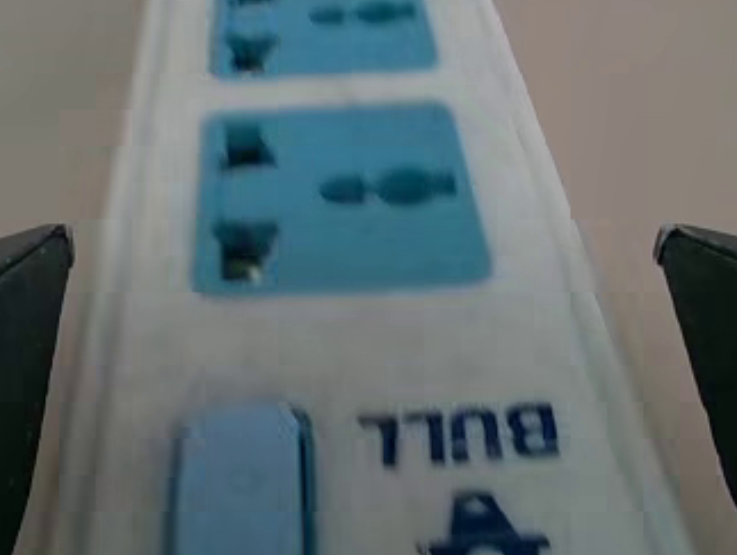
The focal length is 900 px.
<question>How far is the strip at pixel x=336, y=320 from me, looking through this camera? Answer in cm. Reply in plain English.</question>
<answer>The strip at pixel x=336, y=320 sits about 9.2 centimeters away.</answer>
<question>Report the depth value at the spot at x=379, y=457. Answer in cm. Reply in plain English.</question>
<answer>Roughly 8.2 centimeters.</answer>
<question>which is nearer, the spot at x=231, y=129 or the spot at x=279, y=489
Reply in plain English.</question>
<answer>I'd say the spot at x=279, y=489.</answer>
<question>Tell me if the spot at x=261, y=279 is nearer to the camera than 7.7 centimeters.</question>
<answer>No.</answer>
<question>Tell me the distance between the camera and the spot at x=432, y=270. Answer in cm. Reply in plain English.</question>
<answer>Maybe 9.7 centimeters.</answer>
<question>Depth to the spot at x=519, y=288, please. Answer in cm. Reply in plain English.</question>
<answer>The depth is 9.5 centimeters.</answer>
